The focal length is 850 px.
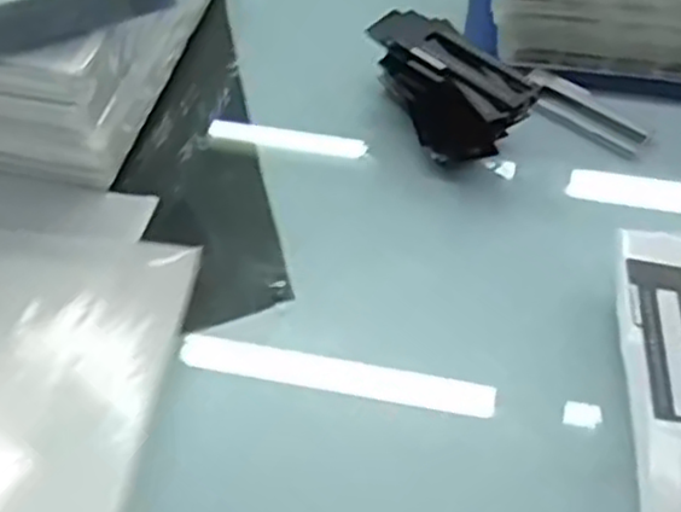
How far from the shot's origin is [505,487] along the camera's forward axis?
0.383 m

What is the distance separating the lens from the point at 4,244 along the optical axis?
437mm

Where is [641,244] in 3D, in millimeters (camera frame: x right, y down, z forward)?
(150, -6, 428)

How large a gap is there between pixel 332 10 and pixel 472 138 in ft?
0.773

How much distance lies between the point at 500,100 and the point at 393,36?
7.7 cm

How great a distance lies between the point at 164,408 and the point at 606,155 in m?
0.293

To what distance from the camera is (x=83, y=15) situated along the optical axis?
0.408 meters

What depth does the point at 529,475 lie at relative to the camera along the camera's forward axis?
0.385 meters

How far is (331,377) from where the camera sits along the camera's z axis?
0.407 meters

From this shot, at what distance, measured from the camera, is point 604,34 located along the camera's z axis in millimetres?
529

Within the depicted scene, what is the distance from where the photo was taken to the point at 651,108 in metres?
0.519

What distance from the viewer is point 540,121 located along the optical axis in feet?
1.704

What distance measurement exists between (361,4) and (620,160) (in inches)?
10.01

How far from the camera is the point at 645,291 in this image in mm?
413

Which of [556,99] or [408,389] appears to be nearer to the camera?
[408,389]

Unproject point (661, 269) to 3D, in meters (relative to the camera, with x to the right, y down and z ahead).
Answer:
(0.157, 0.007, 0.422)

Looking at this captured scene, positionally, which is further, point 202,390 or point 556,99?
point 556,99

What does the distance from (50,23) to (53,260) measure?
117 millimetres

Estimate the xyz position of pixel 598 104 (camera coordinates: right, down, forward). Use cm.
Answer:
(15.9, -9.4, 52.4)

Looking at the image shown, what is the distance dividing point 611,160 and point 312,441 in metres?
0.246
